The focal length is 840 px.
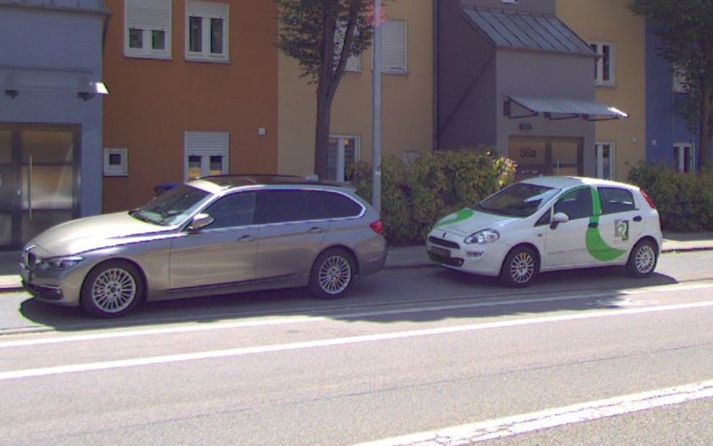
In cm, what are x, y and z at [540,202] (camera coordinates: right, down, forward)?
(277, -28, 1247)

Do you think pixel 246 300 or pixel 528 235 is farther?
pixel 528 235

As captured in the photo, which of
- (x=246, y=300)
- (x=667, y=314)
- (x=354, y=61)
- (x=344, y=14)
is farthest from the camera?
(x=354, y=61)

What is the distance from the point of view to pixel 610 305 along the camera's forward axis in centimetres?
938

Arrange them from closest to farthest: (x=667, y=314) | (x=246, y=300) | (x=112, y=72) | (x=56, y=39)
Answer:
1. (x=667, y=314)
2. (x=246, y=300)
3. (x=56, y=39)
4. (x=112, y=72)

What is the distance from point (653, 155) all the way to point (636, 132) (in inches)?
166

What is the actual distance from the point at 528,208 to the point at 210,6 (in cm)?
919

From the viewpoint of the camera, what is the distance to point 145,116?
694 inches

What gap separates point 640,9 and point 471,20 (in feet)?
16.6

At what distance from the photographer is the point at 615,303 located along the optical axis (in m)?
9.54

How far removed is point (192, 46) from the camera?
17983 millimetres

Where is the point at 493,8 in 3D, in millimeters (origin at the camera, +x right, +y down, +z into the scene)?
(3319, -4964, 19812)

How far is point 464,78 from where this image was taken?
19.0 m

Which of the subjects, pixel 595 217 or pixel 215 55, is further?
pixel 215 55

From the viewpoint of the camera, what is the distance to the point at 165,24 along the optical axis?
17.7 metres

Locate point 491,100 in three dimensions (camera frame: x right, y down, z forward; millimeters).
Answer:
(3010, -2626, 18429)

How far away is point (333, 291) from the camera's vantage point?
11037 millimetres

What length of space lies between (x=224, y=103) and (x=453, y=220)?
7789 millimetres

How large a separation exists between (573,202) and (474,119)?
263 inches

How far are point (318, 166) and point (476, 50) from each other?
4.83m

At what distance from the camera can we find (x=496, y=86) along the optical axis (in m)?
18.4

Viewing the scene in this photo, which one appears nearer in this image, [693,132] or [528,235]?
[528,235]

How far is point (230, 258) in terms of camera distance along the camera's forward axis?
33.6 ft
